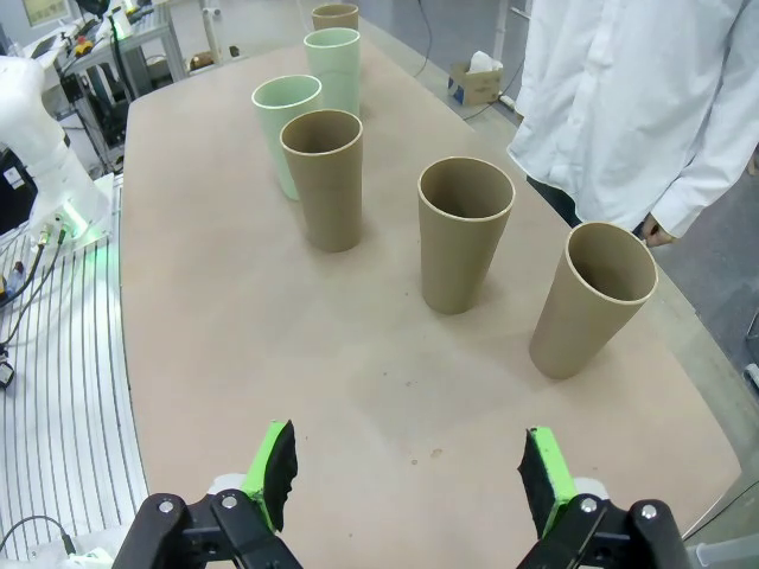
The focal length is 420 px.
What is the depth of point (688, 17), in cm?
36.0
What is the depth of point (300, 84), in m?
0.501
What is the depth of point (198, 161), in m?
0.663
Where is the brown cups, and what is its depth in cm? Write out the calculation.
Location: (465, 231)
Edges: (420, 235), (502, 235)
Span in the image = 502 - 420 = 82 px
True span: about 7.5 cm
Depth = focal length * true span / span in the image = 420 * 7.5 / 82 = 38.4 cm
